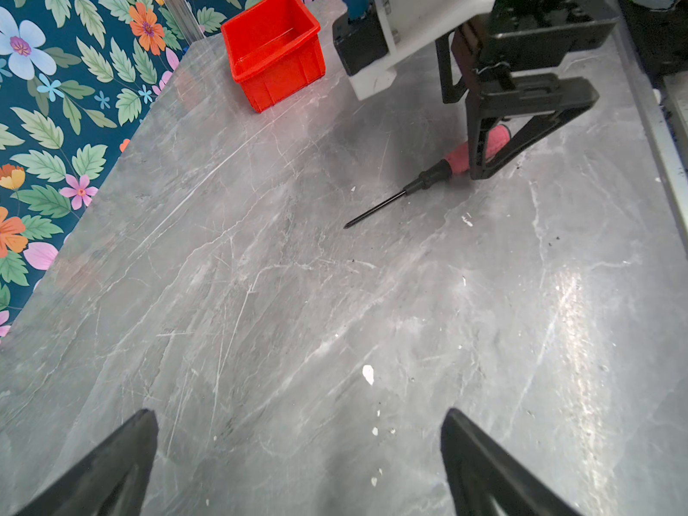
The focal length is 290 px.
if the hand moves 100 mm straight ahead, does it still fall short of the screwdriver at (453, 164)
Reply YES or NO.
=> YES.
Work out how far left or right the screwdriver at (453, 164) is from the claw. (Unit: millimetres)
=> 134 right
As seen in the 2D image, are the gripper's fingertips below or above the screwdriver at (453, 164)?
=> Below.
